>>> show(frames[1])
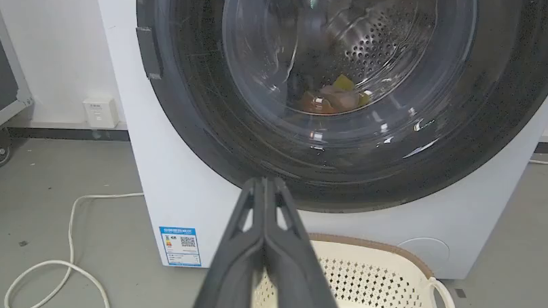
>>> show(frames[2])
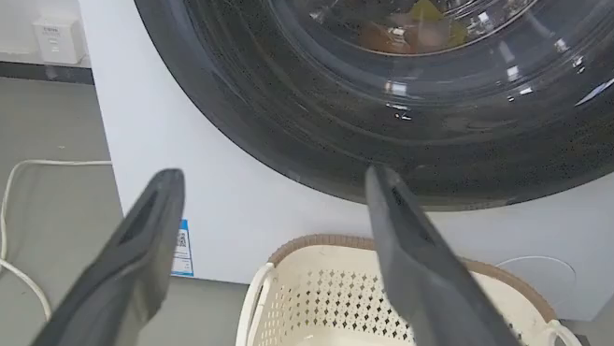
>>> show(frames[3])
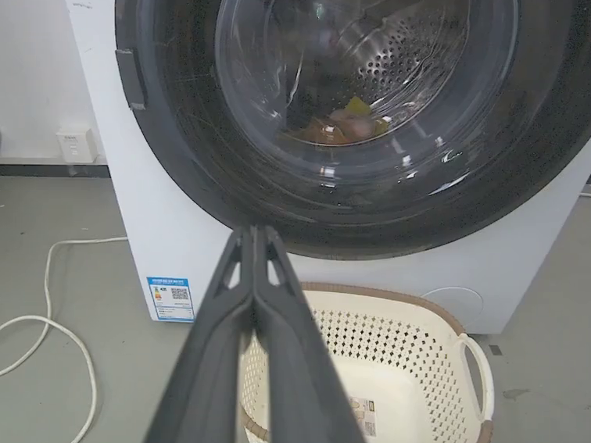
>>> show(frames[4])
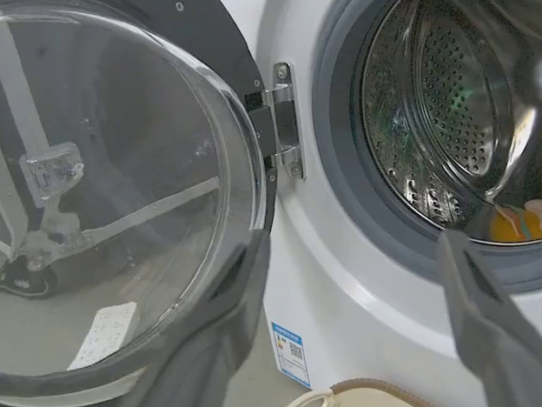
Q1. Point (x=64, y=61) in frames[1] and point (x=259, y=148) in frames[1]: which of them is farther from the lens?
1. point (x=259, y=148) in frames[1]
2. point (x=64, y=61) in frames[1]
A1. 2

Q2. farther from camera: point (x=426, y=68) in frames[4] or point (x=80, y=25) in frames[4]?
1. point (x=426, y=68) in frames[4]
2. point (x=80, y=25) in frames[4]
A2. 1

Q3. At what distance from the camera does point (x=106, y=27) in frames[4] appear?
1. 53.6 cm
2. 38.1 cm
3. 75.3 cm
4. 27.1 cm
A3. 2

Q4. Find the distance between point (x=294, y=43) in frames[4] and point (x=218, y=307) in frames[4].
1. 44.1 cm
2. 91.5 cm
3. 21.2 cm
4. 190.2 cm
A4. 1

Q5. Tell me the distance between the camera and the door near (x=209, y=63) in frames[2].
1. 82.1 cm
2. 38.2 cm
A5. 2

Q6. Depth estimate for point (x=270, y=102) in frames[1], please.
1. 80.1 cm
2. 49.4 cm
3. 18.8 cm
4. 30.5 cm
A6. 2

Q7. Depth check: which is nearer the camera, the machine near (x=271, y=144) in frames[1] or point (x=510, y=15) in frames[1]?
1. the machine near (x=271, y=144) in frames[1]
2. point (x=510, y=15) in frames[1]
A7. 2

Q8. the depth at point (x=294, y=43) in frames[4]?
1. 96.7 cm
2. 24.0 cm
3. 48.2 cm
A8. 3

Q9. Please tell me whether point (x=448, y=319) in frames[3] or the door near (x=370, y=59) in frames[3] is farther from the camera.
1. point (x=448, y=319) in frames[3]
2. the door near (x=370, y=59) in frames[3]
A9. 1

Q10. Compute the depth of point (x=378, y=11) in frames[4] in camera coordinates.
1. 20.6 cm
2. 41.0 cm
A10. 2

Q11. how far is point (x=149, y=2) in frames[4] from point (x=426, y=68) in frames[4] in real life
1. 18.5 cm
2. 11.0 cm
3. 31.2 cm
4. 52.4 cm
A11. 4

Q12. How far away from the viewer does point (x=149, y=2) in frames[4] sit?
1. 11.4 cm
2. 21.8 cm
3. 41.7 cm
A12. 3

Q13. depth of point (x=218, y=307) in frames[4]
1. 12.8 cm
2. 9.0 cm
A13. 2

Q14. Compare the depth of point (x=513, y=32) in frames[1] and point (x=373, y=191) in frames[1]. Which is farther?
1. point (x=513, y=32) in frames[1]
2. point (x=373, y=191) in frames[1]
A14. 2

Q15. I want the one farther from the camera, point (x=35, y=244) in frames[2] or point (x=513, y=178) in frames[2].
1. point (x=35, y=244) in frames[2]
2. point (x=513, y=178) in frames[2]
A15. 1

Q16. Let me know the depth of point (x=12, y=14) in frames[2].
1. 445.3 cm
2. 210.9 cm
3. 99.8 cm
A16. 3

